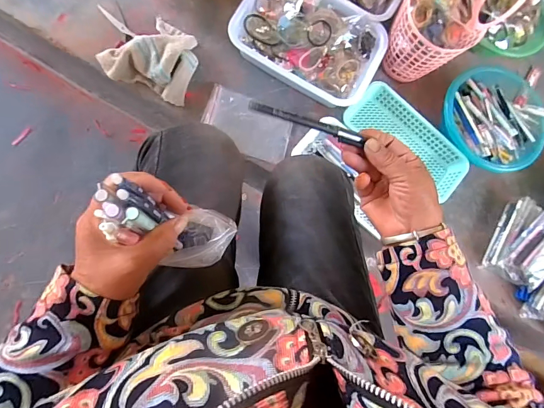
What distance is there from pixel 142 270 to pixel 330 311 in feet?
0.628

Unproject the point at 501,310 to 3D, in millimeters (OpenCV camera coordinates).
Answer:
(493, 228, 758)

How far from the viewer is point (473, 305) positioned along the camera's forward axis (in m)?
0.330

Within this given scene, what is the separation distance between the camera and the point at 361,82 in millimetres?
702

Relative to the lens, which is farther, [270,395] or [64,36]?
[64,36]

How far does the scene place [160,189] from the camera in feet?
0.960

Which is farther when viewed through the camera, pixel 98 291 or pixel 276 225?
pixel 276 225

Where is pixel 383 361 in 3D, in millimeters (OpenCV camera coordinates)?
(75, 107, 239)

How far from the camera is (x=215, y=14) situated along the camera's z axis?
29.54 inches

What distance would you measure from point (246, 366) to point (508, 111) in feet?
2.564

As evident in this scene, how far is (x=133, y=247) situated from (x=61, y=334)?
3.38 inches

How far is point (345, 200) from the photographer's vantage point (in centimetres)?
47.4

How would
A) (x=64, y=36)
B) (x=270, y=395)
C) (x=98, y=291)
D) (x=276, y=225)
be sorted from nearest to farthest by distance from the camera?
(x=270, y=395)
(x=98, y=291)
(x=276, y=225)
(x=64, y=36)

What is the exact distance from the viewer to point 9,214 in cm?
76.2

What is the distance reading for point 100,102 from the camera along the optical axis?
2.763ft

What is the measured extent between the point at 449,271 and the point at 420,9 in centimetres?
57.1

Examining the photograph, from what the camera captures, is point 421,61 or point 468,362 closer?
point 468,362

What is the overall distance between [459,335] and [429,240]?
0.089m

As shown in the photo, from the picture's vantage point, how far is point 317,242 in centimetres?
43.7

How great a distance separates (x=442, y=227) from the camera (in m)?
0.348

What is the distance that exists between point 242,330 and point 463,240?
0.653m

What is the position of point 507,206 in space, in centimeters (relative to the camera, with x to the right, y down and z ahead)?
(50.7, 0.6, 76.1)

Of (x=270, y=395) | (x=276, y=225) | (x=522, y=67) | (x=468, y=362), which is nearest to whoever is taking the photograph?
(x=270, y=395)
